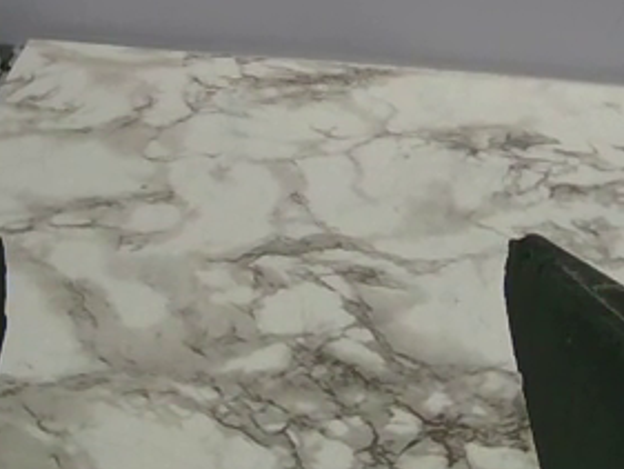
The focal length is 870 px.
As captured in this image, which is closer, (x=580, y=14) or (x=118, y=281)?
(x=118, y=281)

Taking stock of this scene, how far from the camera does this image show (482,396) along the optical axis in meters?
0.503

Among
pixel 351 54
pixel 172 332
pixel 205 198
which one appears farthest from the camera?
pixel 351 54

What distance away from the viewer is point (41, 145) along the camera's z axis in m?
0.636

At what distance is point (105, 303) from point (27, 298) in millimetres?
49

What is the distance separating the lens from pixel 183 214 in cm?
59.2

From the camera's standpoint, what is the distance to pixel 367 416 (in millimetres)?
494

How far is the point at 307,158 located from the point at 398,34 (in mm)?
143

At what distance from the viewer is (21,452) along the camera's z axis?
0.474 m

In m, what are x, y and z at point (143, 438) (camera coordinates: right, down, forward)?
(-0.092, 0.110, 0.481)

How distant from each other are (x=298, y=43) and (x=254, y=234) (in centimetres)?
20.5

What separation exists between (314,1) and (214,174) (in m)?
0.170

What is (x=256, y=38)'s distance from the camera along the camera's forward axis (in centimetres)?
71.0

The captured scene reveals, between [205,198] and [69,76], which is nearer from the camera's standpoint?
[205,198]

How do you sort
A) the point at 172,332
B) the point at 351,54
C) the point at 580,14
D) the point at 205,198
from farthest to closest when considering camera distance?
the point at 351,54 > the point at 580,14 > the point at 205,198 > the point at 172,332

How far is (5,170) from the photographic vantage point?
61.7 centimetres

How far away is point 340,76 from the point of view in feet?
2.283

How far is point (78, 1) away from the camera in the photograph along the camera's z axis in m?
0.702

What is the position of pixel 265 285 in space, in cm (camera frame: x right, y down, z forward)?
(-3.0, 3.1, 55.4)

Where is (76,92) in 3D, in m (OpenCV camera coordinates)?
(-0.187, -0.113, 0.677)

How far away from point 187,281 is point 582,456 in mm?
452

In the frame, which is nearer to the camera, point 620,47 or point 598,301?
point 598,301

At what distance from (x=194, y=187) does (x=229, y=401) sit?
17.1cm
